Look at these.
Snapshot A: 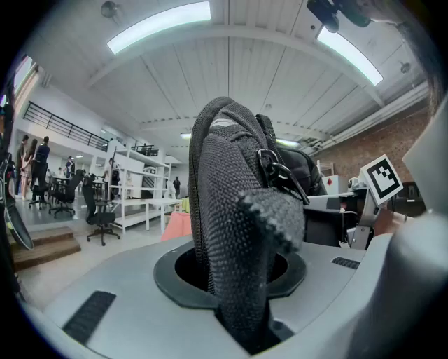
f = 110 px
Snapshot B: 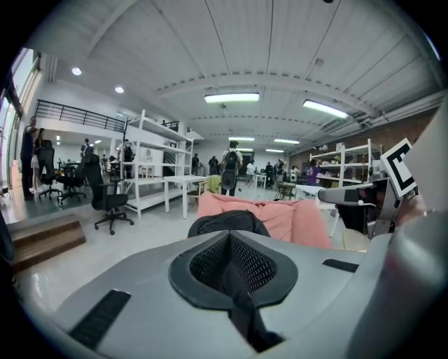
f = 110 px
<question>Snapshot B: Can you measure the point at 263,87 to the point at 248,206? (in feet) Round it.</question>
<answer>Approximately 9 ft</answer>
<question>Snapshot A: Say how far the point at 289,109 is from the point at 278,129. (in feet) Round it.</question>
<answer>Approximately 2 ft</answer>
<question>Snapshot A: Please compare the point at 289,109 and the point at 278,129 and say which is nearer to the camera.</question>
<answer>The point at 289,109</answer>
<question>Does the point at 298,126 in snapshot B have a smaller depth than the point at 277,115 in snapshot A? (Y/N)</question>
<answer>N</answer>
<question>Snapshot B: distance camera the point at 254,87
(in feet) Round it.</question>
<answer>Approximately 6 ft</answer>
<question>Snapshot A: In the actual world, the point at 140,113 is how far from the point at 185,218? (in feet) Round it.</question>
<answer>Approximately 10 ft</answer>
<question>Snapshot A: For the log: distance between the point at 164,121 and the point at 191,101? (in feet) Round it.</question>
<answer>Approximately 4 ft</answer>
